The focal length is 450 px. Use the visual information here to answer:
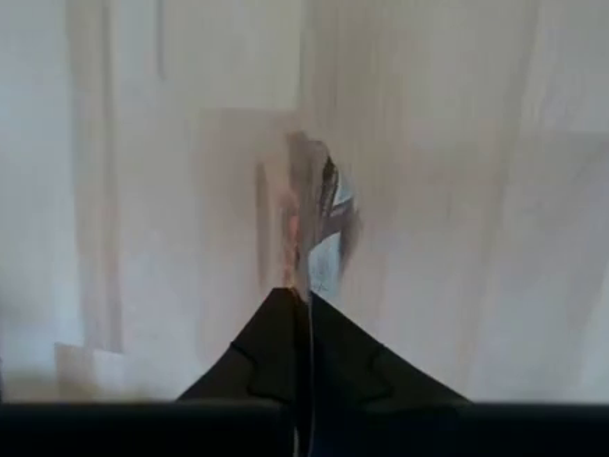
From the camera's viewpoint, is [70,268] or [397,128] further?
[70,268]

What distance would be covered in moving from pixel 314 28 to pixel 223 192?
8.7cm

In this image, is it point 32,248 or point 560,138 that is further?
point 32,248

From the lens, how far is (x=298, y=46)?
205 mm

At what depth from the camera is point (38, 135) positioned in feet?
0.761

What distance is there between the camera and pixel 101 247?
0.243 m

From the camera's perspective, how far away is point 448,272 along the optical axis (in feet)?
0.725

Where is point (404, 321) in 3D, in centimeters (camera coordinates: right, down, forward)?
(4.9, 4.6, 23.0)

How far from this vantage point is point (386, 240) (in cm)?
22.1

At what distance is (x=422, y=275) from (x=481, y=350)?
47mm

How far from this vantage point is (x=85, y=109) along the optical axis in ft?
0.737

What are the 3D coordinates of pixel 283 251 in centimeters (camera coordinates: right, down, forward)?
(-1.1, 1.2, 22.9)

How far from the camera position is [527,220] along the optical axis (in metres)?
0.211

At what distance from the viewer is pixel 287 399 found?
0.060 metres

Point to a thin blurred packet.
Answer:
(314,229)

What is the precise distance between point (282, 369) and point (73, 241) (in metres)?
0.220

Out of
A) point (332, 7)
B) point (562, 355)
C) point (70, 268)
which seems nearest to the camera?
point (332, 7)

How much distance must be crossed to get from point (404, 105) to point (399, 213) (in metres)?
0.049
